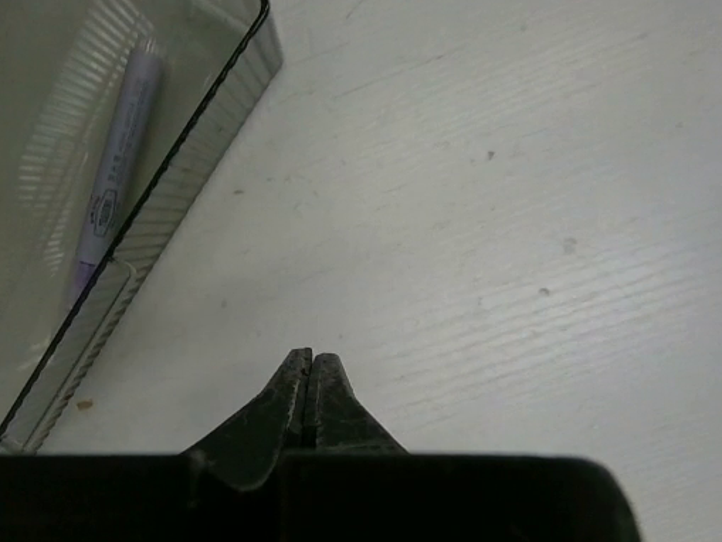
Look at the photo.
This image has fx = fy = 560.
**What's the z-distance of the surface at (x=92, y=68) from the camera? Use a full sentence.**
From the viewpoint of this photo, the surface at (x=92, y=68) is 0.204 metres away.

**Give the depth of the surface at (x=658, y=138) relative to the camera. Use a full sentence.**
The surface at (x=658, y=138) appears at a camera distance of 0.210 metres.

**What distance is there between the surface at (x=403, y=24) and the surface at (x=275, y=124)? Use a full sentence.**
The actual distance between the surface at (x=403, y=24) and the surface at (x=275, y=124) is close to 0.058 metres.

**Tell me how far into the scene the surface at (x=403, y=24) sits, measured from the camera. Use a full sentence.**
From the lens, the surface at (x=403, y=24) is about 0.205 metres away.

